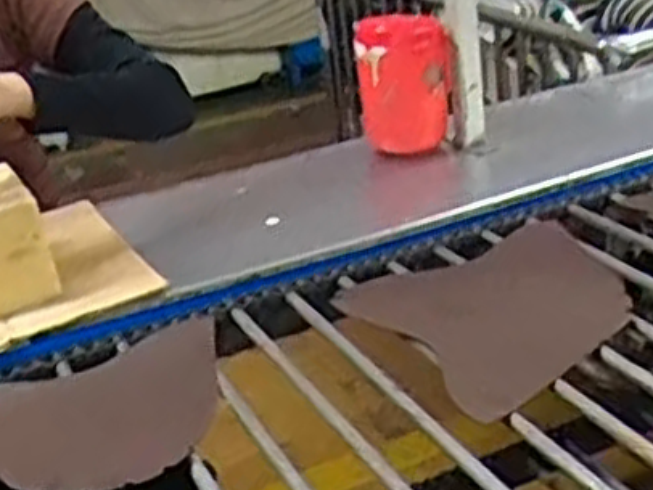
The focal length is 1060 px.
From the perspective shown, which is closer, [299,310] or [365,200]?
[299,310]

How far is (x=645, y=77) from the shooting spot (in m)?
1.544

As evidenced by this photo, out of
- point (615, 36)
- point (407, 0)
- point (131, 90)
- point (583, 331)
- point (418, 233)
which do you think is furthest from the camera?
point (407, 0)

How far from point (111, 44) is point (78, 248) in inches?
11.87

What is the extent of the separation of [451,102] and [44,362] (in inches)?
24.32

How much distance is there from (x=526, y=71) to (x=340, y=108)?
954 mm

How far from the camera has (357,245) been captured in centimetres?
109.1

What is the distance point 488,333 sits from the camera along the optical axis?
908 mm

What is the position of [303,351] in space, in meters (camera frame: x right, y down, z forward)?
(-0.021, 0.098, 0.979)

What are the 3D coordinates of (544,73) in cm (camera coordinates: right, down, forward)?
(36.6, -28.9, 176.2)

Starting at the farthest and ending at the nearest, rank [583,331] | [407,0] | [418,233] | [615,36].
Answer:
[407,0] > [615,36] > [418,233] > [583,331]

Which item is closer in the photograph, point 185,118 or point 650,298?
point 650,298

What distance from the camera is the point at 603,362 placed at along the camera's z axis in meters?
0.855

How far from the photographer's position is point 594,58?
5.441 feet

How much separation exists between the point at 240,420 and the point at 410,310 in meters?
0.192

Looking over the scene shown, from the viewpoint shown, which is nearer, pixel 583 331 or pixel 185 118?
pixel 583 331

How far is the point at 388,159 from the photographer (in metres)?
1.351

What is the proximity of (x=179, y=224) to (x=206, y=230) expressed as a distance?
40 mm

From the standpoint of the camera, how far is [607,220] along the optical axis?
1113 mm

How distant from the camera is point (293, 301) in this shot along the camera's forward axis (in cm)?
103.9

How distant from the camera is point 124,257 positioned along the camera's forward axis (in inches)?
42.73

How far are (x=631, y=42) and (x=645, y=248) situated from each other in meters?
0.662

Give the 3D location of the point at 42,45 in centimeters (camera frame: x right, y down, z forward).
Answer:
(-33.4, -23.5, 125.2)
